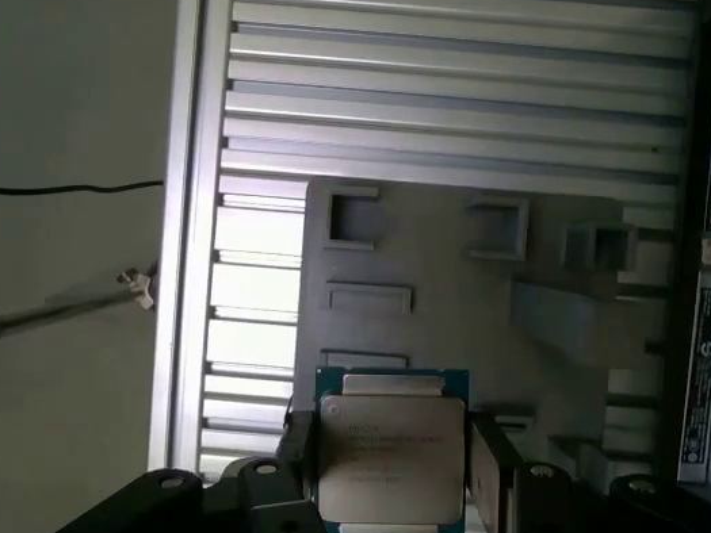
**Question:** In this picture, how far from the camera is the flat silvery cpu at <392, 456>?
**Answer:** 15.6cm

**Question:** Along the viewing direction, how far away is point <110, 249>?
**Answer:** 120.9cm

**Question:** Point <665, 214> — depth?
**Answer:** 37.3cm

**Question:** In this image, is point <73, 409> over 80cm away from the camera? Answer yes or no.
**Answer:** Yes

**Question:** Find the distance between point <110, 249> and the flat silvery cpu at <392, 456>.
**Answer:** 120.0cm

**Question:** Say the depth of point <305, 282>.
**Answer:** 36.7cm

